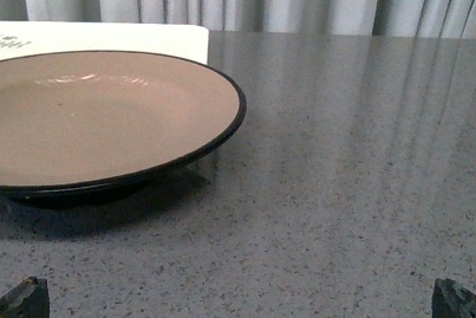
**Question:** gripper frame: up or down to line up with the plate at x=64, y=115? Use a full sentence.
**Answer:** For pointing at the plate at x=64, y=115, the required vertical shift in the tool frame is down.

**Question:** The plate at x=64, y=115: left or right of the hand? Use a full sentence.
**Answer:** In the photo, the plate at x=64, y=115 is found to the left of the gripper.

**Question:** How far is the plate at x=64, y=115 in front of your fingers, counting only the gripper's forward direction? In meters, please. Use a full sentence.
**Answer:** The remaining forward travel before the fingers are even with the plate at x=64, y=115 is 0.257 m.

